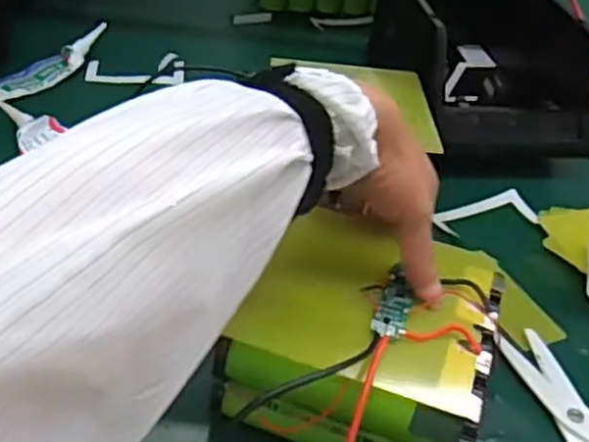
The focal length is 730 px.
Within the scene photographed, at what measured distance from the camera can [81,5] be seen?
2.954 feet

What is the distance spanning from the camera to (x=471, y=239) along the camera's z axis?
23.47 inches

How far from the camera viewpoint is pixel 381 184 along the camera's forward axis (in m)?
0.409

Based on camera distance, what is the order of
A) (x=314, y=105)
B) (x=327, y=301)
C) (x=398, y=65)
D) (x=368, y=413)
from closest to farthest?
(x=314, y=105) → (x=368, y=413) → (x=327, y=301) → (x=398, y=65)

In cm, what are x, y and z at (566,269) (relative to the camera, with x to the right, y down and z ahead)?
(20.7, 3.6, 57.0)

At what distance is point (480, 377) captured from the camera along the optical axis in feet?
1.306

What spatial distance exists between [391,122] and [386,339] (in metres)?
0.119

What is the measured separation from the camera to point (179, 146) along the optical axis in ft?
0.893

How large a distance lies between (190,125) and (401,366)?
0.187 metres

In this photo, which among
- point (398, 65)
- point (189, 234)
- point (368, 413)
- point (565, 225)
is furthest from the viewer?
point (398, 65)

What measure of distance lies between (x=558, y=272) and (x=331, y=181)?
0.264 meters

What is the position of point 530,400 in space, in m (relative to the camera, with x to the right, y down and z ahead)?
(0.150, 0.114, 0.477)

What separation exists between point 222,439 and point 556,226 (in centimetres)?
34.3

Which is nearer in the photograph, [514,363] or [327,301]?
[327,301]

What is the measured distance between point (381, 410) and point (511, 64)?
0.546m

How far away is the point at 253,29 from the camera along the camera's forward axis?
864 millimetres

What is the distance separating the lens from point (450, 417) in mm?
379

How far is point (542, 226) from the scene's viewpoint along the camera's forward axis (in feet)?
2.016

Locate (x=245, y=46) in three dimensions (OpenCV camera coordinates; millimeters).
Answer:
(-56, -199, 828)

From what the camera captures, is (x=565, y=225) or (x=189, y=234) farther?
(x=565, y=225)

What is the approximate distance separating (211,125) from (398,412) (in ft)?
0.616

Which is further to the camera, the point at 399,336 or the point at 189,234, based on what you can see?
the point at 399,336

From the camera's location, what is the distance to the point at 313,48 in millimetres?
840
